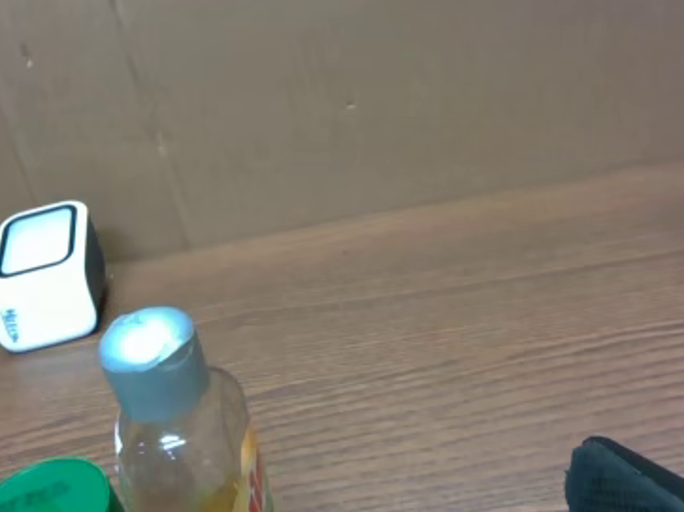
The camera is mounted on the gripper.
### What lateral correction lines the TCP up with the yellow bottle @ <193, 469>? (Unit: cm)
Left: 2.7 centimeters.

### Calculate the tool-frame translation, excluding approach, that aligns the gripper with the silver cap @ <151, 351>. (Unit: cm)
Left: 3.8 centimeters, down: 3.5 centimeters.

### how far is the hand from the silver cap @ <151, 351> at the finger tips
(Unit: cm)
9.7 centimeters.

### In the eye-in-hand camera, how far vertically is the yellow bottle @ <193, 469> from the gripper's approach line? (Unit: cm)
Down: 7.5 centimeters.

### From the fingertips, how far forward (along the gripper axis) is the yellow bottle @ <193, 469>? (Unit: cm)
7.4 centimeters.

